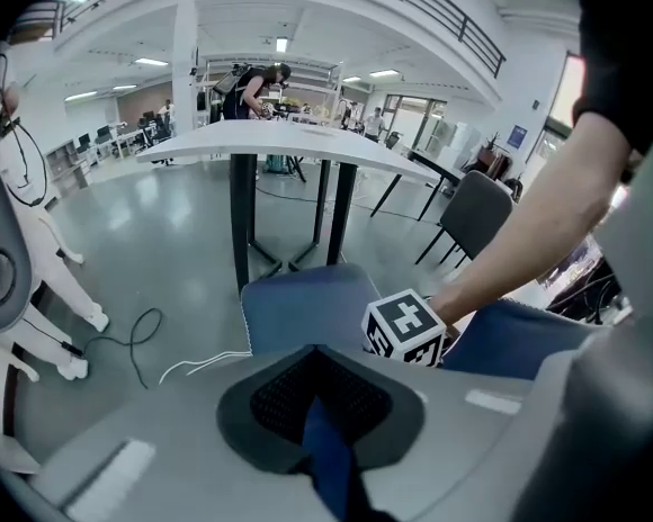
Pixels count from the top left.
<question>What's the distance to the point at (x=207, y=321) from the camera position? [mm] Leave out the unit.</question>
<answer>718</answer>
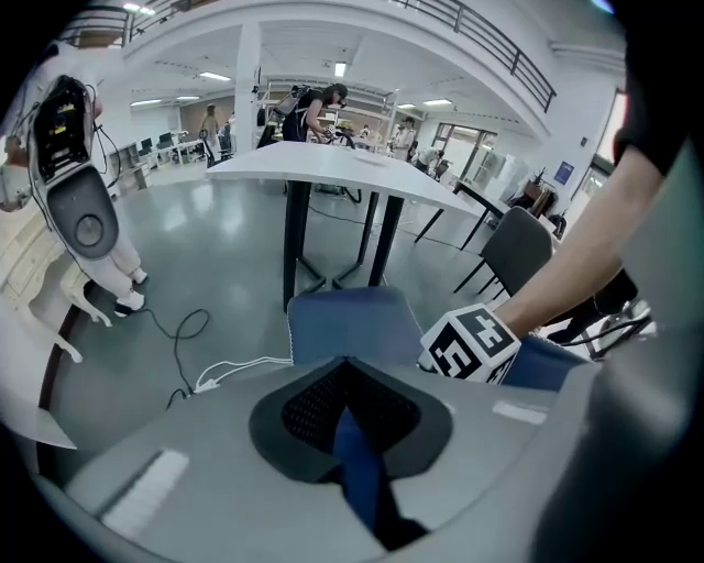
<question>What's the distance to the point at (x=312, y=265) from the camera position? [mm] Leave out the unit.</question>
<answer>1144</answer>
